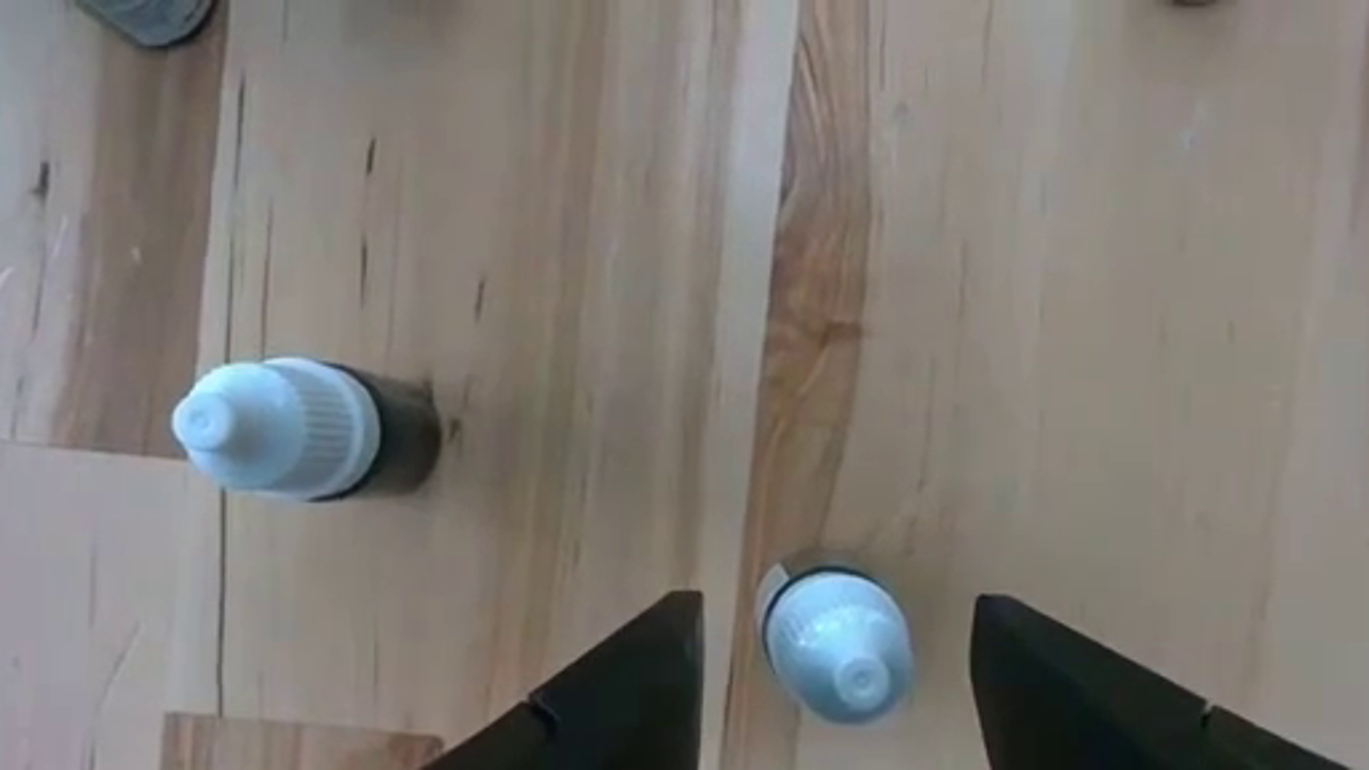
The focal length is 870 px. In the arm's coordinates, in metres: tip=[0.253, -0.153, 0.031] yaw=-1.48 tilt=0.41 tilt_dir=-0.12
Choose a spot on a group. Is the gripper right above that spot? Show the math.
Group: pixel (832, 643)
Where the gripper would land: (854, 640)
Error right in the image: about -0.005 m
Error up in the image: about 0.001 m
Image right, in the arm's axes = (cos(yaw), sin(yaw)) = (cos(-1.48), sin(-1.48)) = (0.091, -0.996)
Image up, in the arm's axes = (-sin(yaw), cos(yaw)) = (0.996, 0.091)
Move = error right * image right + error up * image up = -0.005 * (0.091, -0.996) + 0.001 * (0.996, 0.091) = (0.001, 0.005) m
Goal = tip + move = (0.253, -0.153) + (0.001, 0.005) = (0.254, -0.148) m
Distance to move = sqrt(0.001^2 + 0.005^2) = 0.005 m
Lined up (within 0.02 m)? 0.005 < 0.02, so yes
